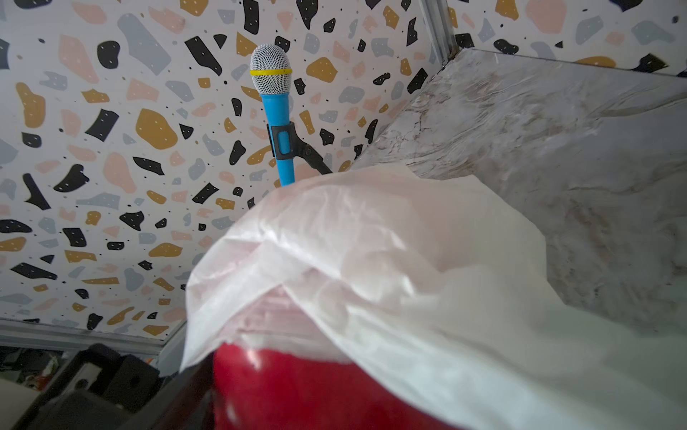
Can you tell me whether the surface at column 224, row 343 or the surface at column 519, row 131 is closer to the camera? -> the surface at column 224, row 343
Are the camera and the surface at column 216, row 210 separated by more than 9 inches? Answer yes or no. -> yes
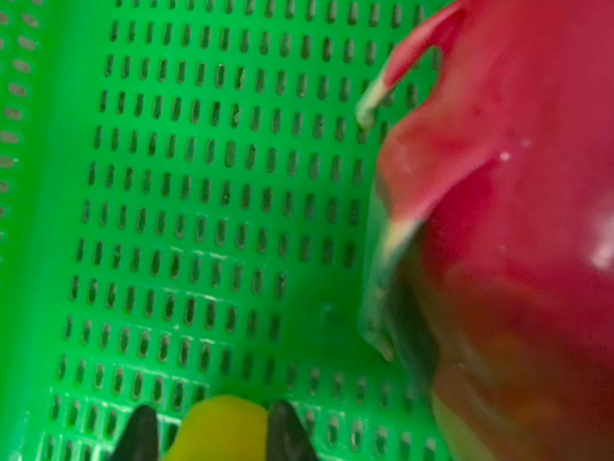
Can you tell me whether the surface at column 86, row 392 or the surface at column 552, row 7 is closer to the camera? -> the surface at column 552, row 7
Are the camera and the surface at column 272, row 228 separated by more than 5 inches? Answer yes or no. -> yes
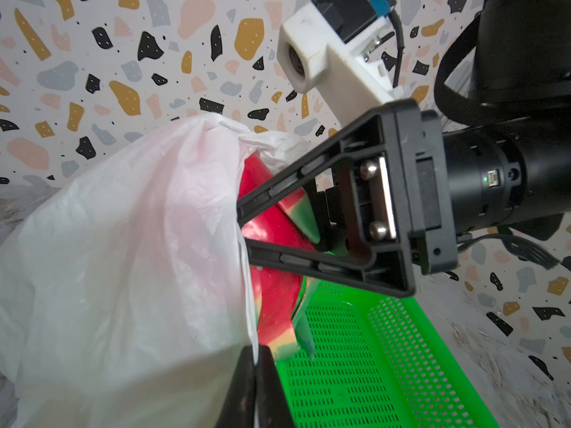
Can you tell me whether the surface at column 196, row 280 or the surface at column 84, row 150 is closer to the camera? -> the surface at column 196, row 280
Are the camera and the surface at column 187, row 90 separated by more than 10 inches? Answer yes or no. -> yes
